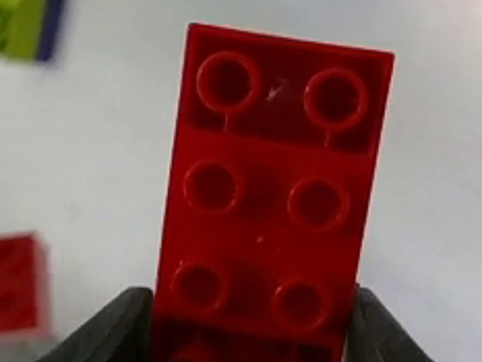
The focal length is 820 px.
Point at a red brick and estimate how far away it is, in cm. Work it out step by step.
Position in the image: (272, 187)
Endpoints: (167, 216), (361, 246)
Span in the image = sqrt((361 - 167)^2 + (246 - 216)^2) = 196 px
Physical span: about 3.0 cm
Distance = focal length * physical span / span in the image = 820 * 3.0 / 196 = 12.6 cm
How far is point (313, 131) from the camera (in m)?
0.12
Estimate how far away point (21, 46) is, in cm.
48.1
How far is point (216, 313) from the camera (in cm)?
12.7
